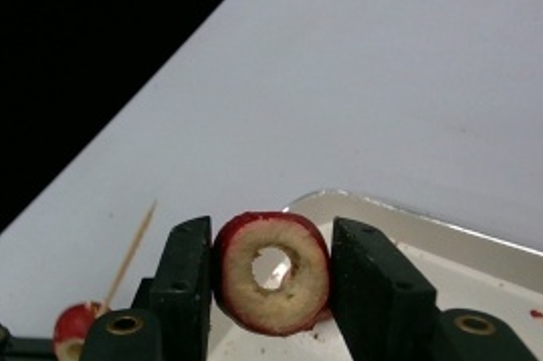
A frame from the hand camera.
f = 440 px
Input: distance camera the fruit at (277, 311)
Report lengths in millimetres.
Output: 81 mm.
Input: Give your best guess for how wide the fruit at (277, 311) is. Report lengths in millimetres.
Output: 21 mm.
